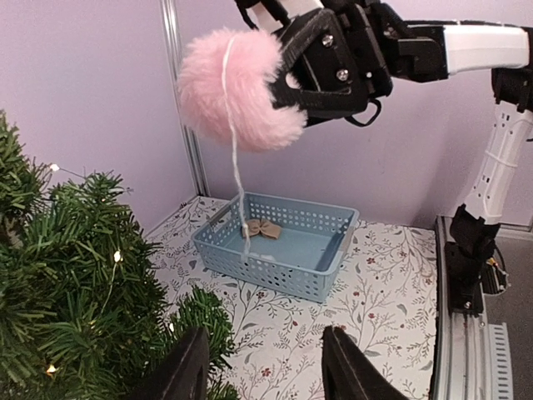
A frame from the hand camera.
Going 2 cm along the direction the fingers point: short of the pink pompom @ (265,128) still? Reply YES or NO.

YES.

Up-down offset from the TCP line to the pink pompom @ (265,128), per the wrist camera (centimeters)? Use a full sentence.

On the wrist cam picture, the pink pompom @ (265,128) is away from where the fingers aim, vertically, by 6.5 cm up.

